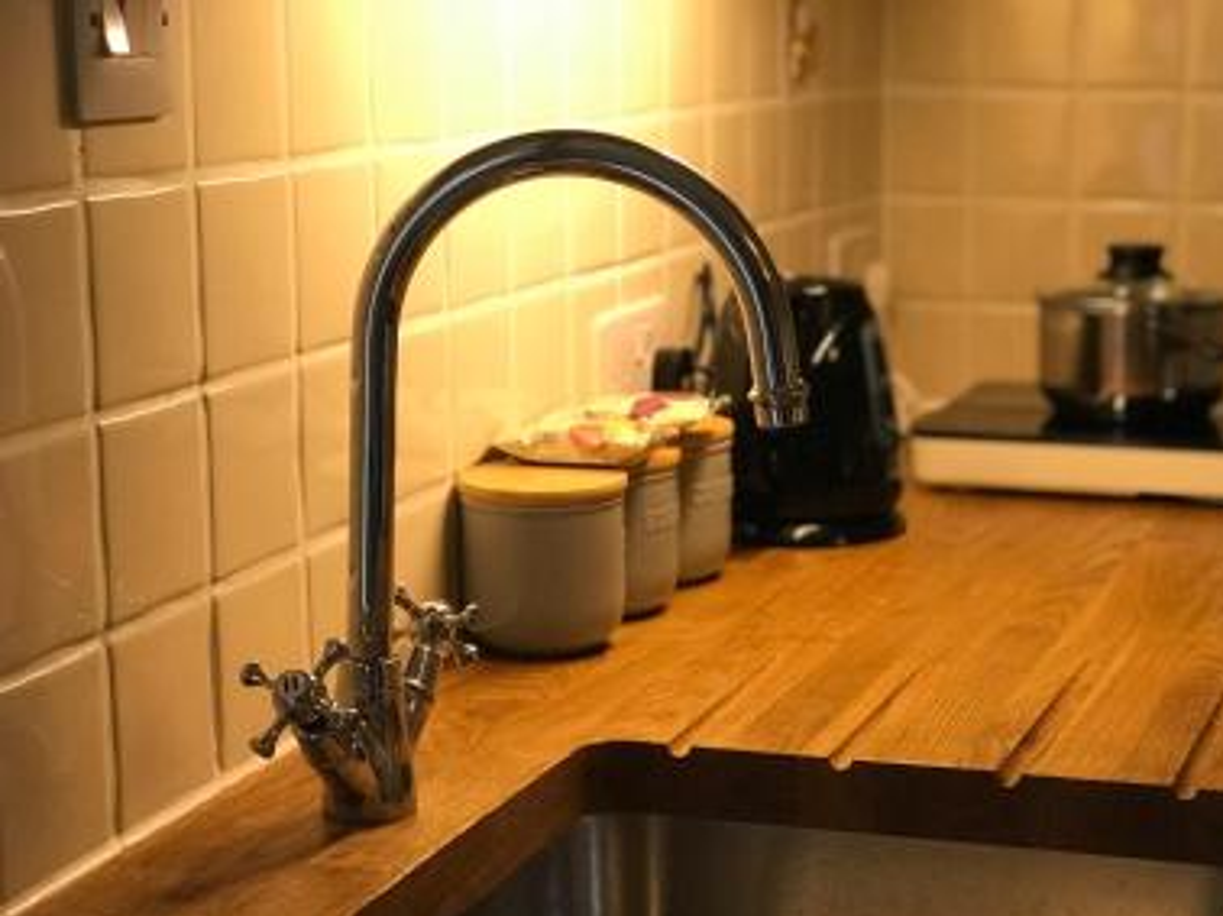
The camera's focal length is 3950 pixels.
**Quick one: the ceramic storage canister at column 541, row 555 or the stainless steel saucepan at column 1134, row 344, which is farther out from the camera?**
stainless steel saucepan

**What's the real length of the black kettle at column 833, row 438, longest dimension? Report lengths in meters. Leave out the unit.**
0.20

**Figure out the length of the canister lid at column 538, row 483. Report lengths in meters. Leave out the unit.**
0.11

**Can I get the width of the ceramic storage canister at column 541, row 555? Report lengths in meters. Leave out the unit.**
0.11

